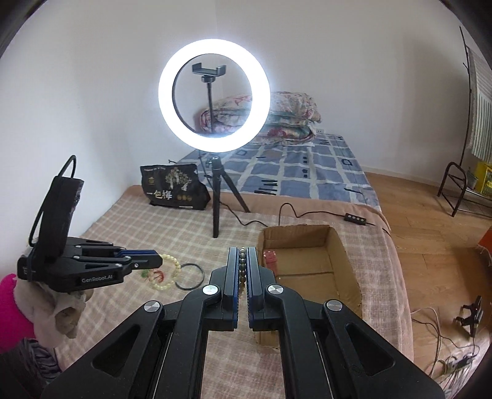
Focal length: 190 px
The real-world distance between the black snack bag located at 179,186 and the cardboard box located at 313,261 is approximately 44 cm.
